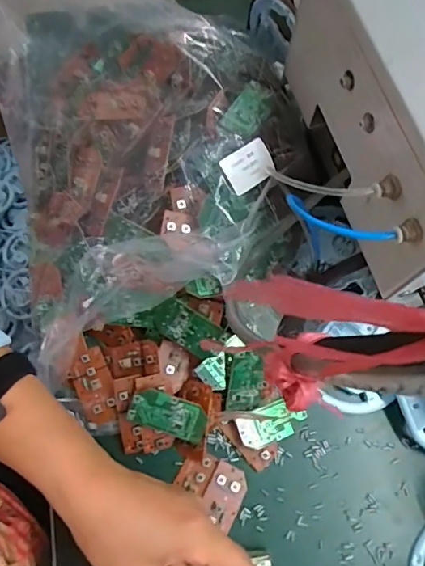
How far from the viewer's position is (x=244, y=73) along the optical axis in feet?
1.26

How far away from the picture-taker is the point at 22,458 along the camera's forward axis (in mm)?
317

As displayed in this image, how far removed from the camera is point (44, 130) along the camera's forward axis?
41.8 centimetres

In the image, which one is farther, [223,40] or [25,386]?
[223,40]

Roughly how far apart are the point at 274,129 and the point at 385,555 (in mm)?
341

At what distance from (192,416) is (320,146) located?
33.1cm

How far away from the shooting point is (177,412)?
0.38m

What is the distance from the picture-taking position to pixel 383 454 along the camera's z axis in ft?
1.32

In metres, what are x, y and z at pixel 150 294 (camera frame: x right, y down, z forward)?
(-0.052, 0.009, 0.405)

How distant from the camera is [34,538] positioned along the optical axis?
426 millimetres

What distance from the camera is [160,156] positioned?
1.254ft

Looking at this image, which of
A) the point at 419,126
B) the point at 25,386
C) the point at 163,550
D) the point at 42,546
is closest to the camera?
the point at 419,126

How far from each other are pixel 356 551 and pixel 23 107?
46.1 centimetres

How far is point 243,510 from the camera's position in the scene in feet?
1.26

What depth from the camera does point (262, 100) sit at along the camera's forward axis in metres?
0.39

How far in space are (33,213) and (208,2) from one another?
0.32 meters

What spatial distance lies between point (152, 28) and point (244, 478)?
15.82 inches

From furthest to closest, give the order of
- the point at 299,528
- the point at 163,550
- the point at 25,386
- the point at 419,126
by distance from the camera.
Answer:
the point at 299,528, the point at 25,386, the point at 163,550, the point at 419,126

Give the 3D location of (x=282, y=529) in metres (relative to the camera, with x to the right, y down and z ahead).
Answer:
(0.054, 0.190, 0.384)

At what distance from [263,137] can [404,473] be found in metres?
0.29

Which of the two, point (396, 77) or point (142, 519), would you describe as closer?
point (396, 77)

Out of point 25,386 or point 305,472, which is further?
point 305,472

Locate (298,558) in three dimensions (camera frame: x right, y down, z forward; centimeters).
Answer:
(6.5, 20.9, 37.9)
